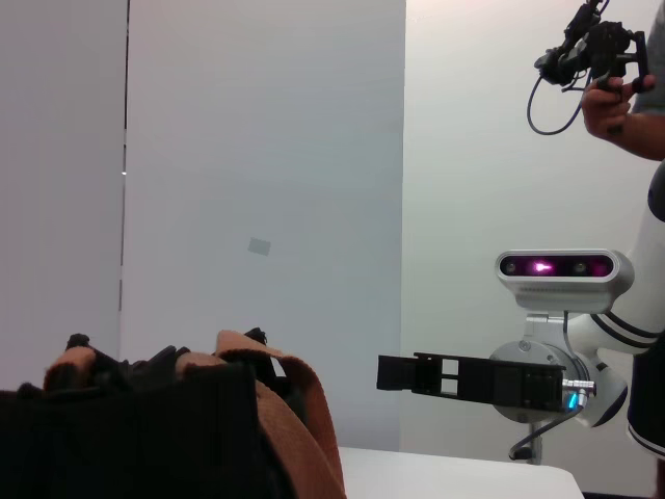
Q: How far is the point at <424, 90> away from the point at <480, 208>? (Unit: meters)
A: Approx. 0.403 meters.
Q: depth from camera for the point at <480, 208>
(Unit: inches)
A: Approx. 76.5 inches.
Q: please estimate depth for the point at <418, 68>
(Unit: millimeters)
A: Approx. 1975 millimeters.
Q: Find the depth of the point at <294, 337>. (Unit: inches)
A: Approx. 31.6 inches.
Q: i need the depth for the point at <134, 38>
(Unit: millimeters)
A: Approx. 836 millimeters.
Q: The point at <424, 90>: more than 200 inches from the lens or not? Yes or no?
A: No.
